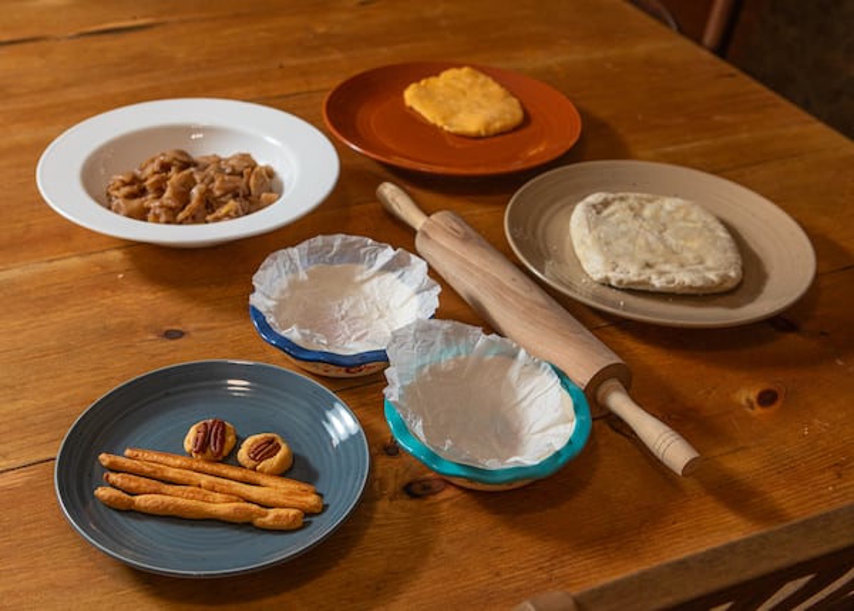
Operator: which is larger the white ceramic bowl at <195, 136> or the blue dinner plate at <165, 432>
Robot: the white ceramic bowl
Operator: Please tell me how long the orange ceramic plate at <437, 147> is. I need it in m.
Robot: 0.26 m
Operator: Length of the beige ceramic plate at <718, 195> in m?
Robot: 0.29 m
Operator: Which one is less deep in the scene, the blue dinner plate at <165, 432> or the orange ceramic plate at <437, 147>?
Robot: the blue dinner plate
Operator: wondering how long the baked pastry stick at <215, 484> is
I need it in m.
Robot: 0.16 m
